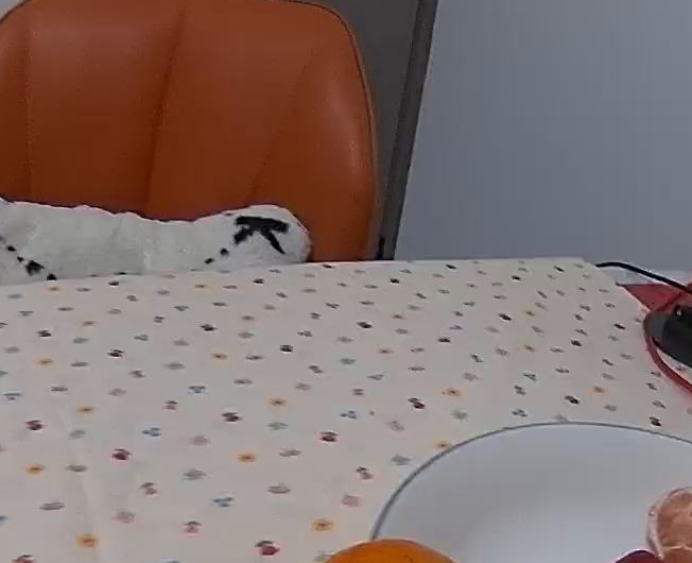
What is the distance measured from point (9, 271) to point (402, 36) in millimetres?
1288

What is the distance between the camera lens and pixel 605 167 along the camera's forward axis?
48.98 inches

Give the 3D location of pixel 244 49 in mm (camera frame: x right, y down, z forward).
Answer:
(-99, -227, 744)

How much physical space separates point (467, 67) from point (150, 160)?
1.015 metres

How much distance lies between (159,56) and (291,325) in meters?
0.445

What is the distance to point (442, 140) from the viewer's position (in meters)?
1.722

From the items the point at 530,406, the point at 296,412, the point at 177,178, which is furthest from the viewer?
the point at 177,178

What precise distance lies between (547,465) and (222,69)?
22.69 inches

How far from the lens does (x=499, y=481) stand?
0.886 feet

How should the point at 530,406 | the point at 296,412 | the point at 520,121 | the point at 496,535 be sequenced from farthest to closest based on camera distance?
1. the point at 520,121
2. the point at 530,406
3. the point at 296,412
4. the point at 496,535

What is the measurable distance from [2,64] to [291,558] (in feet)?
2.131

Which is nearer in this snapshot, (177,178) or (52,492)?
(52,492)

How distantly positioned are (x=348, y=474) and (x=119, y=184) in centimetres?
54.4

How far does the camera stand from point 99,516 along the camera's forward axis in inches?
10.62

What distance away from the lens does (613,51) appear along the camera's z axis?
3.975ft

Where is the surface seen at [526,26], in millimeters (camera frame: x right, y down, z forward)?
(332, -493, 1423)

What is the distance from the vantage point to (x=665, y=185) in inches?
44.14

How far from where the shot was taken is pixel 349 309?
0.459 metres

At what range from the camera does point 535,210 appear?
56.22 inches

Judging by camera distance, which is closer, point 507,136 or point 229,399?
point 229,399

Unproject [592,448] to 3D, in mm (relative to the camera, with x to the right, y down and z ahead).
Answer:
(95, 63, 288)

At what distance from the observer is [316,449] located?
321 mm

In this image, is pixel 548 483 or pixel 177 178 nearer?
pixel 548 483
